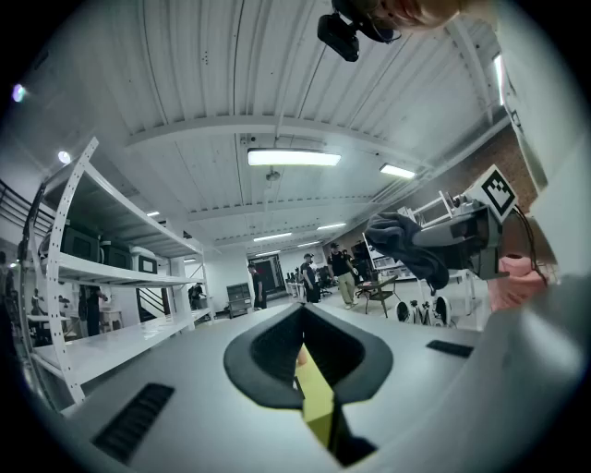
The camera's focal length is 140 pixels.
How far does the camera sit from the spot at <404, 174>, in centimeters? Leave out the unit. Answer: 237.2
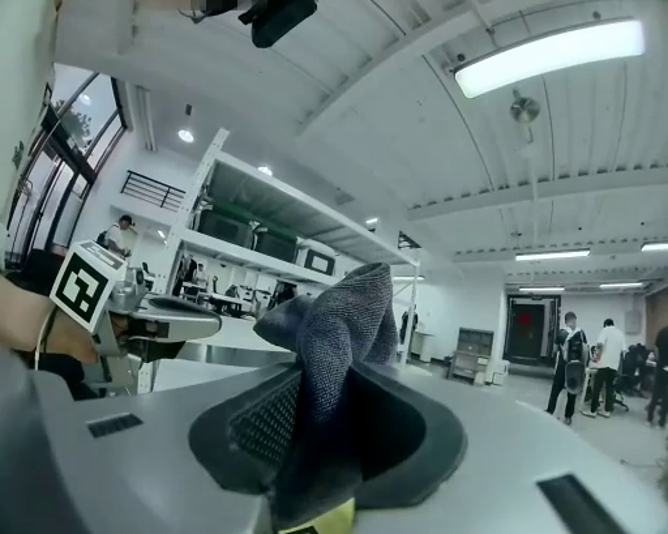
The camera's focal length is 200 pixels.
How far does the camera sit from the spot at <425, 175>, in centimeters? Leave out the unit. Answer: 209.5
